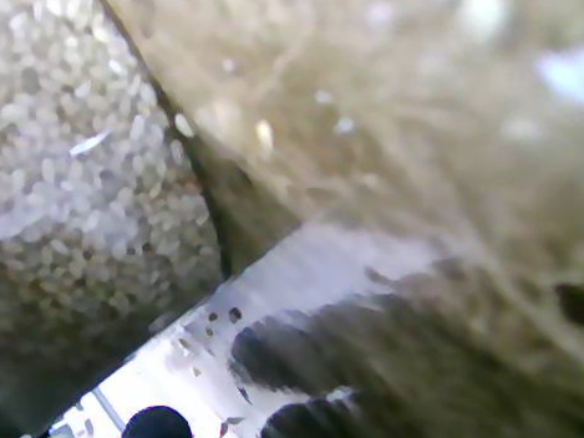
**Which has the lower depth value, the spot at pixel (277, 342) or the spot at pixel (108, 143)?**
the spot at pixel (108, 143)

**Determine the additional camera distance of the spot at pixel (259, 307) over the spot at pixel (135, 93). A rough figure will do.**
About 23 millimetres.

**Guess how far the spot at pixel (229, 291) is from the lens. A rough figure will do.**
103 millimetres.

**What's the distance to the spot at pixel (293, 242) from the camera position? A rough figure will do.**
75 millimetres from the camera.

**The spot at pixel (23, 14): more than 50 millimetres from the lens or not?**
yes

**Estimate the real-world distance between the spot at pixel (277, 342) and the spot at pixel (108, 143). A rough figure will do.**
Estimated: 42 millimetres.

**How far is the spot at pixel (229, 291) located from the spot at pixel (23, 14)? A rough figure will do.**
51 millimetres

